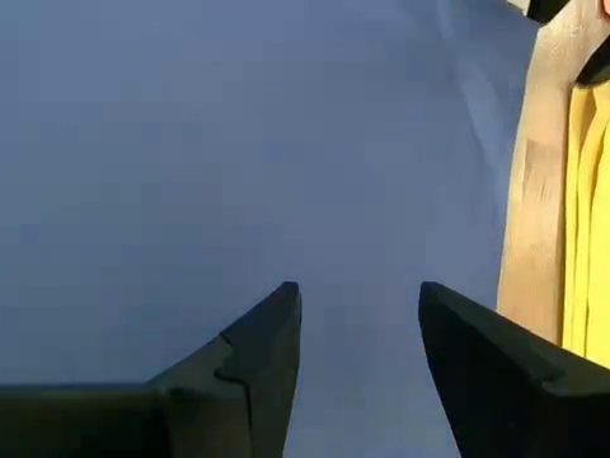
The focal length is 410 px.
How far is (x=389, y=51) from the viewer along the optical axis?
0.153 m

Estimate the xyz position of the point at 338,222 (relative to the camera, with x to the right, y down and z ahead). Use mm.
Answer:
(11, -2, 136)

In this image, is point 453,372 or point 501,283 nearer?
point 453,372

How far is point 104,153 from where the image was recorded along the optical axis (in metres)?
0.112

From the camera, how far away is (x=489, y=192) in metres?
0.164

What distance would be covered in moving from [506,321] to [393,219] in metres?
0.069

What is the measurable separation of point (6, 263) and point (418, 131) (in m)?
0.133

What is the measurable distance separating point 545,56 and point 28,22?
204 millimetres

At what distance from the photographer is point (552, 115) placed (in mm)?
185

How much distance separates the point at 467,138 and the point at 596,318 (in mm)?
102

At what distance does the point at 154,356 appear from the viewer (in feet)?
0.360

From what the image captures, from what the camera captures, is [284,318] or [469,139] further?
[469,139]

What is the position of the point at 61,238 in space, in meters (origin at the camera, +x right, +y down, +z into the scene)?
(-0.061, 0.002, 0.106)

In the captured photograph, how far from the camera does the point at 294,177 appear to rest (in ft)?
0.432

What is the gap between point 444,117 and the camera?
0.523ft

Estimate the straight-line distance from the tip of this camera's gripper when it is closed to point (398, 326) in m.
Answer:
0.037

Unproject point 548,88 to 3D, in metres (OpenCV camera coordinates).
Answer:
(0.114, -0.066, 0.187)

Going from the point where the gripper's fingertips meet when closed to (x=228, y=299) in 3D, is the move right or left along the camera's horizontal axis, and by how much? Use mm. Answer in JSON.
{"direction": "left", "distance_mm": 38}

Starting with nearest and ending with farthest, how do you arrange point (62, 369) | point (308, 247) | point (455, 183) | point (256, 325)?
1. point (256, 325)
2. point (62, 369)
3. point (308, 247)
4. point (455, 183)

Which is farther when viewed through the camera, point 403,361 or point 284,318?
point 403,361

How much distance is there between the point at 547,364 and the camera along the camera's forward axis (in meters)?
0.061

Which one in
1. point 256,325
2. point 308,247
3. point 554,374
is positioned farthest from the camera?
point 308,247

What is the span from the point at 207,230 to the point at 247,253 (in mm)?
13

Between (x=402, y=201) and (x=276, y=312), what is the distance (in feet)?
0.258

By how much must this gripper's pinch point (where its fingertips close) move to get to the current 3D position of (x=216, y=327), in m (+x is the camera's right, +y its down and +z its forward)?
(-0.041, 0.008, 0.008)

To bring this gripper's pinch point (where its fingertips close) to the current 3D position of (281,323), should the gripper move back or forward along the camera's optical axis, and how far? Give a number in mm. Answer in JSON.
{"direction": "back", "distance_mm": 30}

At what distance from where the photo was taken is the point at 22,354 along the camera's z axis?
3.92 inches
